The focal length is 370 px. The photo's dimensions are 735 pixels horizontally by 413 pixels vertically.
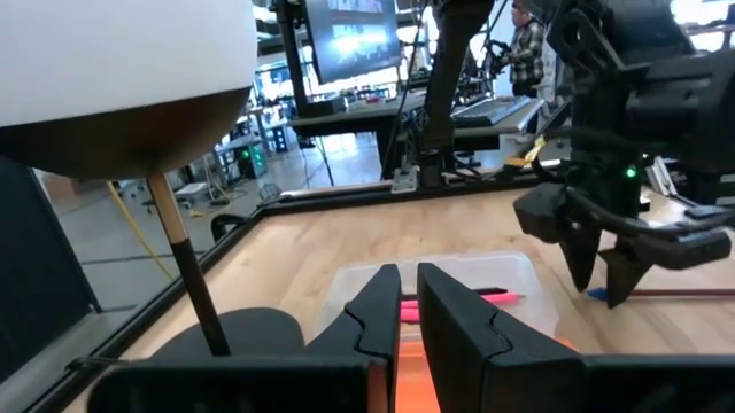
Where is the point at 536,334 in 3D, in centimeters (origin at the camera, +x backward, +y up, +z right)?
(-6.5, -2.2, 2.9)

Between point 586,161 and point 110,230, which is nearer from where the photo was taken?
point 586,161

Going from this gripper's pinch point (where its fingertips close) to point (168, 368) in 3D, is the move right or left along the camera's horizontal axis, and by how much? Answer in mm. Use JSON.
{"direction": "left", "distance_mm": 29}

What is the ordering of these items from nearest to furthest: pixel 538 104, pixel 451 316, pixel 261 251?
pixel 451 316, pixel 261 251, pixel 538 104

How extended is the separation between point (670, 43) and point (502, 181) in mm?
456

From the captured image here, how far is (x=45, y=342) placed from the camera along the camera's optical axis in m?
1.886

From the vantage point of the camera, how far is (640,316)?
1.130ft

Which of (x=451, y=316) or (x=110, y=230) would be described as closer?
(x=451, y=316)

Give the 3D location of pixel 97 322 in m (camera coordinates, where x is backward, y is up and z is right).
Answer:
(-2.072, -0.636, -1.541)

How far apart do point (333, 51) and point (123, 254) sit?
2.751 metres

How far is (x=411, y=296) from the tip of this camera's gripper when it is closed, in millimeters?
301

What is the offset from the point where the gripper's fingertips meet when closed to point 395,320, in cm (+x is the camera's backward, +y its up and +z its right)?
(3.8, -0.2, -0.5)

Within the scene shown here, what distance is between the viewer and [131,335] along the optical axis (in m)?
0.441

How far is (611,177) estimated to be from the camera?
1.015ft

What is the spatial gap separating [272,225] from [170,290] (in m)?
0.260

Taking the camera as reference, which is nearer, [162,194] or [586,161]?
[162,194]

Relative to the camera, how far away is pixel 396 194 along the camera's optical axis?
0.763 meters

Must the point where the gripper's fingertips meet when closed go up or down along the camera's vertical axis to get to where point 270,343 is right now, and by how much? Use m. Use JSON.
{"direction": "down", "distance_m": 0.109}

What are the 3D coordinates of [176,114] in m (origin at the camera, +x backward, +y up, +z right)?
(-0.221, 0.058, -0.116)

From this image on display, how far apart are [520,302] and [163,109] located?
14.00 inches

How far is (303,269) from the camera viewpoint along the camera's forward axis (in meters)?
0.547

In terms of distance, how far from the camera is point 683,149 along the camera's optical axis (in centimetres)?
24.7

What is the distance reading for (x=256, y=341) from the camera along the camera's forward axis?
36.1cm

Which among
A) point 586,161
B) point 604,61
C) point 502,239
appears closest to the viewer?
point 604,61

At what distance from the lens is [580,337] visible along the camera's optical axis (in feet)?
1.089

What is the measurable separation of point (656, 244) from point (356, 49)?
1.274m

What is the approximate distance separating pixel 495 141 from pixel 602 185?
748mm
